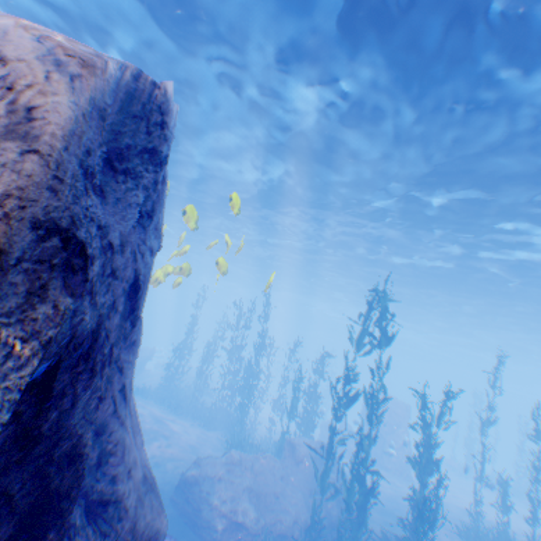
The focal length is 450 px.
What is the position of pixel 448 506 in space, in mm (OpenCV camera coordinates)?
(8907, 11574, 24402)

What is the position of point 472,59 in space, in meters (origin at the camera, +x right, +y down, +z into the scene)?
(5.27, -5.57, 11.08)

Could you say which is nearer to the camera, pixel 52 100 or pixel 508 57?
pixel 52 100

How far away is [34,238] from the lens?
2128 millimetres

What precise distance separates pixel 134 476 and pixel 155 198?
300 centimetres

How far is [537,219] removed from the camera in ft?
61.9

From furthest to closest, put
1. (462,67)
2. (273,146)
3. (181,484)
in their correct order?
(273,146) > (181,484) > (462,67)

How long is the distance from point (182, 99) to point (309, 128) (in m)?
5.22

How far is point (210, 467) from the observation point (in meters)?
16.1

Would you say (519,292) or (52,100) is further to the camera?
(519,292)

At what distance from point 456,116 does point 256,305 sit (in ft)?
213

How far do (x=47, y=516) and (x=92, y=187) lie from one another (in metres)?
2.31

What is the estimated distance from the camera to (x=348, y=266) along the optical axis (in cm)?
3508

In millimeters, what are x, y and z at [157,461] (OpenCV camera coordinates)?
(-4454, 7288, 18608)

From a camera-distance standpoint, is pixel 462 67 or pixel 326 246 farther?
pixel 326 246

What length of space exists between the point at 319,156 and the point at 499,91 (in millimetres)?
7933

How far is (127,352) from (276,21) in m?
10.1

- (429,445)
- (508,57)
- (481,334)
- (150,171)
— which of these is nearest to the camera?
(150,171)

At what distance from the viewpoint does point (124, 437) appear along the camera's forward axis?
16.7 feet

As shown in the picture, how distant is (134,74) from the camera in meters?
3.59

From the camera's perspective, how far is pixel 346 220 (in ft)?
82.9

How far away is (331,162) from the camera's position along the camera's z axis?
1882cm

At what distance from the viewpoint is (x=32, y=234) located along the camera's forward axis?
83.2 inches
